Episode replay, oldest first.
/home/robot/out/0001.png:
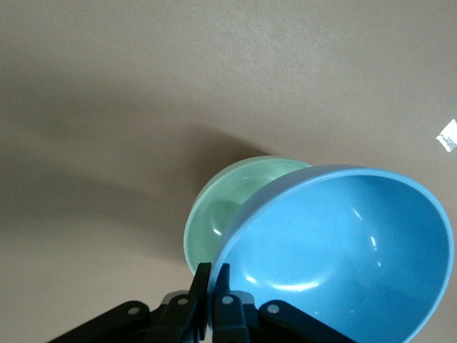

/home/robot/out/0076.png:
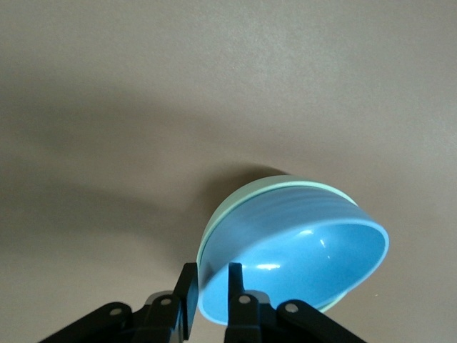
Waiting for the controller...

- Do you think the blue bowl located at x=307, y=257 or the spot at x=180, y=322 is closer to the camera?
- The spot at x=180, y=322.
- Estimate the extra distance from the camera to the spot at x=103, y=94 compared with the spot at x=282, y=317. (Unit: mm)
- 93 mm.
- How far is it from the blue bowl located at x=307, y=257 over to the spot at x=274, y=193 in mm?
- 93 mm.
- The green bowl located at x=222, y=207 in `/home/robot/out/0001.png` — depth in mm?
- 237 mm.
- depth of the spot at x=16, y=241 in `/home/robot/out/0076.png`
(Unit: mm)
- 223 mm.
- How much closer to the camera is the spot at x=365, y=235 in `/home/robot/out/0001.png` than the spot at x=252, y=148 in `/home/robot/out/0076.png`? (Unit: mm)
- 74 mm.
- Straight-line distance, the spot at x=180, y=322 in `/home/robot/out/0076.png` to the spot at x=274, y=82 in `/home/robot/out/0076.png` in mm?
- 177 mm.
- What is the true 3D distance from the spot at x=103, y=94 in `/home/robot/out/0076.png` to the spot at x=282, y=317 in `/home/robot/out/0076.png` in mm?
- 184 mm.
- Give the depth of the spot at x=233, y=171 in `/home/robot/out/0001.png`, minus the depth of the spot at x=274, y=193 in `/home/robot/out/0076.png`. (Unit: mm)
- 36 mm.
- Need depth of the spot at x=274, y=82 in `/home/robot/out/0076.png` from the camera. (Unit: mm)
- 218 mm.
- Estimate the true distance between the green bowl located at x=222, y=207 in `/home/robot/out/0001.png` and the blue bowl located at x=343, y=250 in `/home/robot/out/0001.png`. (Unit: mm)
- 105 mm.
